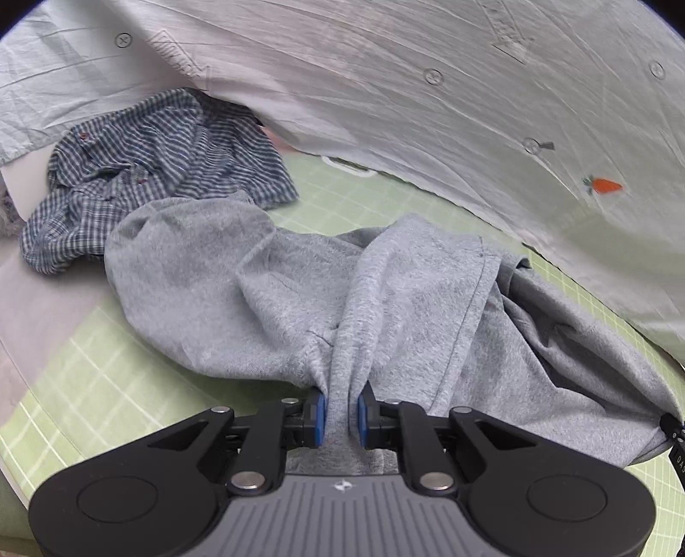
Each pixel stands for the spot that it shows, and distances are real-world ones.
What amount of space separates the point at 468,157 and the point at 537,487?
0.542 m

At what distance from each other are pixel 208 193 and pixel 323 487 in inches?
15.37

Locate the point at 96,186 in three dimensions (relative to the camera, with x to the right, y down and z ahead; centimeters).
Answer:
(-31.7, -16.3, 29.8)

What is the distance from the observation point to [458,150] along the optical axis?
46.5 cm

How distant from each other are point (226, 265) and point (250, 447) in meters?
0.165

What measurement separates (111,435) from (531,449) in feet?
0.967

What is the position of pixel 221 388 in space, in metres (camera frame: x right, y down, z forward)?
(-0.104, 0.066, 0.259)

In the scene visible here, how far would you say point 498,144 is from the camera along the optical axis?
0.428 m

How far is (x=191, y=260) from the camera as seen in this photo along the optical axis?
0.683 ft

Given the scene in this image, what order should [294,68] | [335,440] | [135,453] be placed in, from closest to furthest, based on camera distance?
[135,453], [335,440], [294,68]

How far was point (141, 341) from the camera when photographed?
265mm

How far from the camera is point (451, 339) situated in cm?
17.2

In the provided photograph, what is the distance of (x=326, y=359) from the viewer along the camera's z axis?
0.142 m

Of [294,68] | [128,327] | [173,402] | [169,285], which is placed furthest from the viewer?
[294,68]

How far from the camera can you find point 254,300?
0.584 feet

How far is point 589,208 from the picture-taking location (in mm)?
406

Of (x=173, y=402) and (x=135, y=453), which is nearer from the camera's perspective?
(x=135, y=453)

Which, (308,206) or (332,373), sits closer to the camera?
(332,373)

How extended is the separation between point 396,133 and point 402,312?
0.433 meters

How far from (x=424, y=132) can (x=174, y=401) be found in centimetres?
52.0

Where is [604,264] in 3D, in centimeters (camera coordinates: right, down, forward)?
(50.1, -9.1, 45.2)

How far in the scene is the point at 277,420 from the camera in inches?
3.49

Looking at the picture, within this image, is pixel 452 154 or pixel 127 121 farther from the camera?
pixel 452 154
